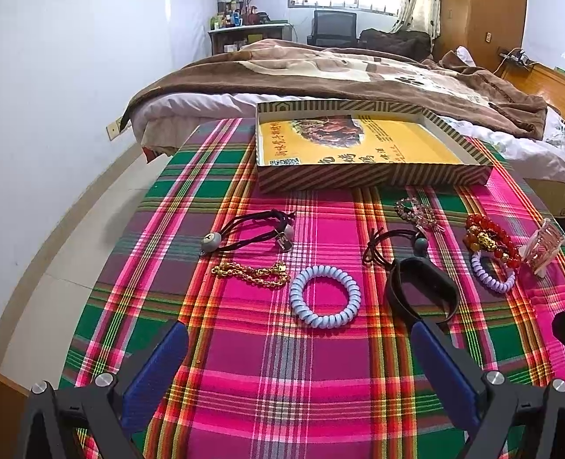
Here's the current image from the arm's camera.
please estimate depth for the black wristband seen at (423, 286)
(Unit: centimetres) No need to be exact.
Somewhere near 20 centimetres.
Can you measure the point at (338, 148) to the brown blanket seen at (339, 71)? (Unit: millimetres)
Roughly 856 millimetres.
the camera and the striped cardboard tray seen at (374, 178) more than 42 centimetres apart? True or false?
False
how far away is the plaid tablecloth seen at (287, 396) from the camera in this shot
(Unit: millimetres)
The depth is 146 millimetres.
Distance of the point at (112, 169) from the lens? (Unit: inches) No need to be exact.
Its depth is about 51 inches.
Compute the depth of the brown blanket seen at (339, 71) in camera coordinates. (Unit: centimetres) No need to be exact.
Around 99 centimetres.
